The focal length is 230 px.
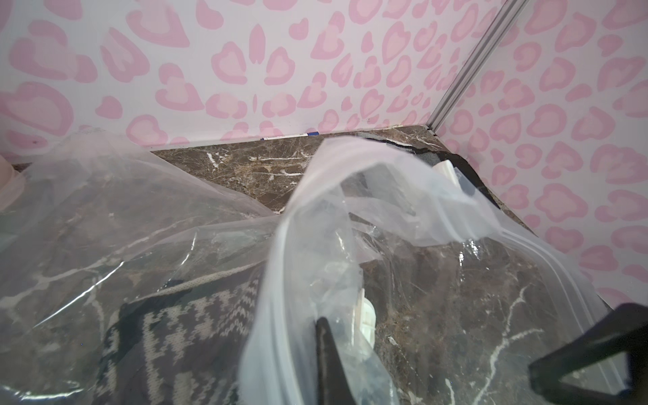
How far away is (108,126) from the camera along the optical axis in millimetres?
369

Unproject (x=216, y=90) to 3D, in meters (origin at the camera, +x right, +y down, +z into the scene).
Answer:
(-0.179, -0.186, 0.405)

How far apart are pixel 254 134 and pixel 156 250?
0.969 feet

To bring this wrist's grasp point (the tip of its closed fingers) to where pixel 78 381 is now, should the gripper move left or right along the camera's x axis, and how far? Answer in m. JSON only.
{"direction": "left", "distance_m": 0.224}

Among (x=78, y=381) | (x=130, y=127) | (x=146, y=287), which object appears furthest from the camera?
(x=130, y=127)

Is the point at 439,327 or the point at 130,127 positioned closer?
the point at 439,327

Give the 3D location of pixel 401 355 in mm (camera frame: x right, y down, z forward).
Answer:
(109, 187, 293)

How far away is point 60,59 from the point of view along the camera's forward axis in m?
0.293

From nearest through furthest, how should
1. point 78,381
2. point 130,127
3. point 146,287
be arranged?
point 78,381 → point 146,287 → point 130,127

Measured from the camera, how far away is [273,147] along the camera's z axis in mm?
475

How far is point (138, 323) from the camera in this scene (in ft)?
0.630

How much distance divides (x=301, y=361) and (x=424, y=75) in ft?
2.324

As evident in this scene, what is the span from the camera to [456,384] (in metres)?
0.288

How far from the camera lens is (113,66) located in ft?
1.052

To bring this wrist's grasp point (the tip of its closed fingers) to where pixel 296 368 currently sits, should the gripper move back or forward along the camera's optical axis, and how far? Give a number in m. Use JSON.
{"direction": "back", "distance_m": 0.028}

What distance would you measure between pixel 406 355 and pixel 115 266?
1.248ft

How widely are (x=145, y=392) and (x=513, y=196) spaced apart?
2.743 ft

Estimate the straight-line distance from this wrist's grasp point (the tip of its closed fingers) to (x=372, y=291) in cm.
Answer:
26.4

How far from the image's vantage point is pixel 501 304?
1.247ft

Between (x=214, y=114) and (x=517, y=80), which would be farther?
(x=517, y=80)

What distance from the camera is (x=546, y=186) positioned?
0.572m

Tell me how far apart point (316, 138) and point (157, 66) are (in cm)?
30.9

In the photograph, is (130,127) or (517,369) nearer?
(517,369)

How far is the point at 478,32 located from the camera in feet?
1.895

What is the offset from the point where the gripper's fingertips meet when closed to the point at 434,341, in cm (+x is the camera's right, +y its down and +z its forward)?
(16.4, 13.1, 21.9)

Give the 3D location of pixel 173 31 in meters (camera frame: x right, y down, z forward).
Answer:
(-0.205, -0.229, 0.324)

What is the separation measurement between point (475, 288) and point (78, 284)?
0.562 metres
